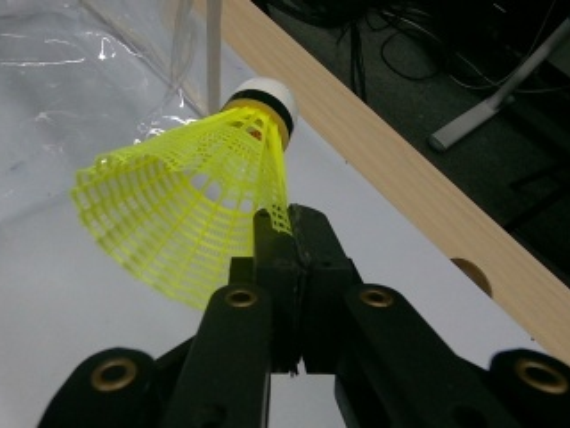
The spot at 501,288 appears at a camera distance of 35.3 cm.
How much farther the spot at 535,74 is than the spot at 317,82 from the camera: 103.0 cm.
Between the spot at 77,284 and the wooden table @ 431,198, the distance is 31.8 cm.
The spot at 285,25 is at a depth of 149.2 cm.
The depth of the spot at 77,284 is 24.2 cm.
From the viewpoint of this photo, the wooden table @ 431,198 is 38.6 cm away.
